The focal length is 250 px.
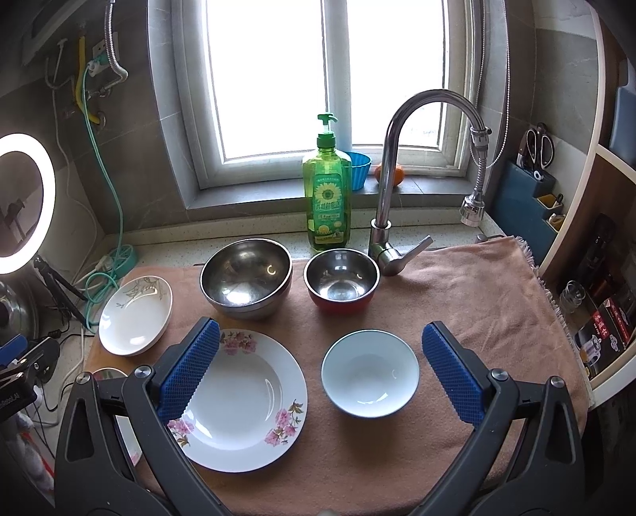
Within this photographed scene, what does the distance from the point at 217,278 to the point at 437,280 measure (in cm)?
37.2

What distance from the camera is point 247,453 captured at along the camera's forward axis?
20.2 cm

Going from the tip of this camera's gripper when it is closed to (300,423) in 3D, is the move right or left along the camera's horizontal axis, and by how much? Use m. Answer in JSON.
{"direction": "left", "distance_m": 0.022}

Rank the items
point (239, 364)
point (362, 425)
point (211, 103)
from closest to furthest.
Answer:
point (362, 425), point (239, 364), point (211, 103)

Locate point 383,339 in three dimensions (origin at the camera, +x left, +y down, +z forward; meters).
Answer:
(-0.078, 0.107, 0.276)

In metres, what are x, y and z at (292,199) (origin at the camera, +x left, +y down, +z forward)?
(0.060, -0.117, 0.547)

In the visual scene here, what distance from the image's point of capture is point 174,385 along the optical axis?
67 millimetres

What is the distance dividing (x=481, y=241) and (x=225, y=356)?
0.54 meters

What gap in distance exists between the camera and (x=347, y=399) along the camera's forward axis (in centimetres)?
24.5

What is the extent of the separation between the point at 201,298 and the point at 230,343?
0.13 metres

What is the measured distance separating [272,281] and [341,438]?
0.809ft

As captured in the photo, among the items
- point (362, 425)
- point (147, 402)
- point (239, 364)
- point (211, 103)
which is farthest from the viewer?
point (211, 103)

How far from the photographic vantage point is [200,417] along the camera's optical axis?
0.23 metres

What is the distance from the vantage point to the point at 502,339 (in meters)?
0.29

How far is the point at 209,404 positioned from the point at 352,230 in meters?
0.47

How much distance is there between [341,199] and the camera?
449 millimetres

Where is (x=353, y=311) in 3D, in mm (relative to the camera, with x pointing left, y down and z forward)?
(-49, 87, 346)

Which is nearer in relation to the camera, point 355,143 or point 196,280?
point 196,280

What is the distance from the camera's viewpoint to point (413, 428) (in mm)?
226

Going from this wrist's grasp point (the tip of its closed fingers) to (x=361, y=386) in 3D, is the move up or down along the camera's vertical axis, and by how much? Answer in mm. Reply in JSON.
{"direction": "down", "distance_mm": 129}

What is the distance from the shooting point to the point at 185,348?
82mm

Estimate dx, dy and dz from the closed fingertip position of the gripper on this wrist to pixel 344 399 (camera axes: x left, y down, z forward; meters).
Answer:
(-0.027, 0.132, 0.113)

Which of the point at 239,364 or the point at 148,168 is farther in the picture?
the point at 148,168

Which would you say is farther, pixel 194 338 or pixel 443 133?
pixel 443 133

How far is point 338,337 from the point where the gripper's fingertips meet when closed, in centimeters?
22.4

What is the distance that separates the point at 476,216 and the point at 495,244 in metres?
0.12

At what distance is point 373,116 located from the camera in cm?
58.3
